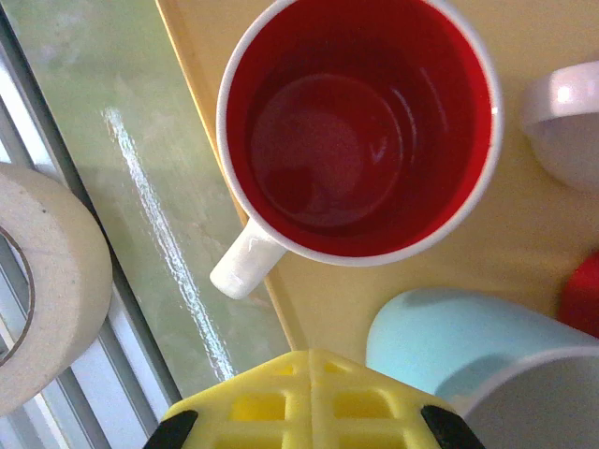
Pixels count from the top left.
* **the point at (537, 416) to the red-lined cup at (357, 140) straight line:** 0.137 m
* **the red-lined cup at (357, 140) observed depth:** 0.179 m
* **measured depth of the point at (537, 416):** 0.138 m
* **farther object (the point at (382, 54) | the point at (335, 328)):** the point at (335, 328)
* **the point at (356, 247) depth value:** 0.123 m
* **the point at (324, 282) distance to camera:** 0.191 m
